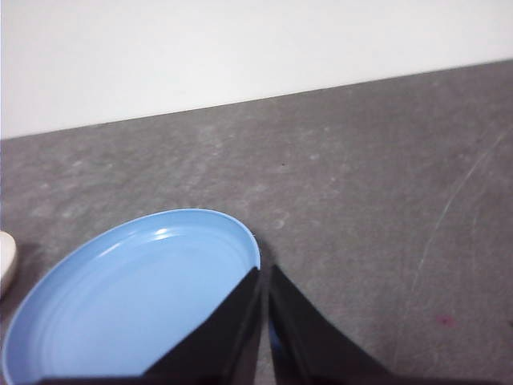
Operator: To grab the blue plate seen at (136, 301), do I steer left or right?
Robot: left
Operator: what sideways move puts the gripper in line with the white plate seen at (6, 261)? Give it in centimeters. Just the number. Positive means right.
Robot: -25.9
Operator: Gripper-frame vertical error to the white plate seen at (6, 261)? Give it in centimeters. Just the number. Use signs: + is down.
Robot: 12.7
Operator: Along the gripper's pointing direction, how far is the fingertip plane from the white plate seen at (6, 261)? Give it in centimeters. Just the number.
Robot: 21.2
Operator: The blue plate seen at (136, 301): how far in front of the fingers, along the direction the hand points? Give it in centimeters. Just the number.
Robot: 14.7
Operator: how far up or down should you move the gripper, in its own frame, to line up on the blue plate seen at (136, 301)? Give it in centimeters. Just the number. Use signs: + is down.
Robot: 12.4
